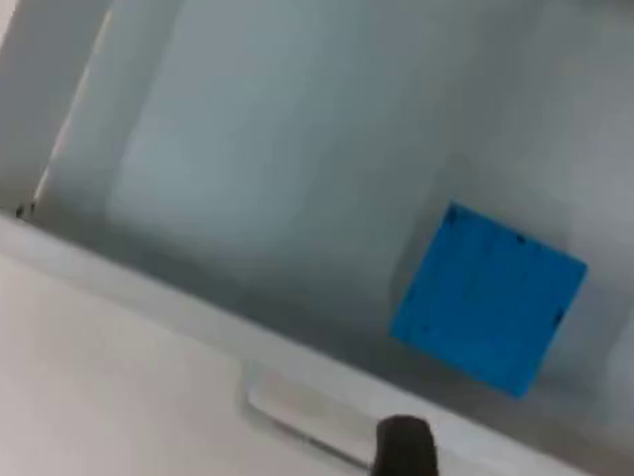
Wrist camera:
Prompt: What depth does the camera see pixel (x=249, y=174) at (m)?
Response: About 0.341 meters

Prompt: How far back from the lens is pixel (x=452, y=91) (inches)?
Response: About 13.2 inches

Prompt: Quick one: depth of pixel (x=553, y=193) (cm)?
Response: About 33.2 centimeters

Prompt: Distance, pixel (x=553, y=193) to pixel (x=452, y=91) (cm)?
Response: About 5.8 centimeters

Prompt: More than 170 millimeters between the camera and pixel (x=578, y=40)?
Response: Yes

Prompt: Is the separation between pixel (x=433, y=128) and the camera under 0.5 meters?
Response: Yes

